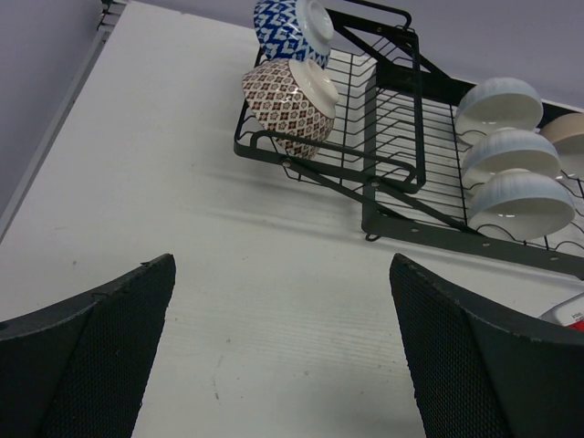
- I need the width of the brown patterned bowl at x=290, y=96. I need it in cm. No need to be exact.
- 10cm.
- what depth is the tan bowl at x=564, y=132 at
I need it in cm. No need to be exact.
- 51cm.
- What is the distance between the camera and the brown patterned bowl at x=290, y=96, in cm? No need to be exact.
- 34cm.
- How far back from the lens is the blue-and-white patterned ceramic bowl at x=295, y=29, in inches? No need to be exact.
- 16in.
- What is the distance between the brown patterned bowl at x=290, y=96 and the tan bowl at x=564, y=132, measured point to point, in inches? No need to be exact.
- 17in.
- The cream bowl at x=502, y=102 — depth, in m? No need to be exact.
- 0.51m.
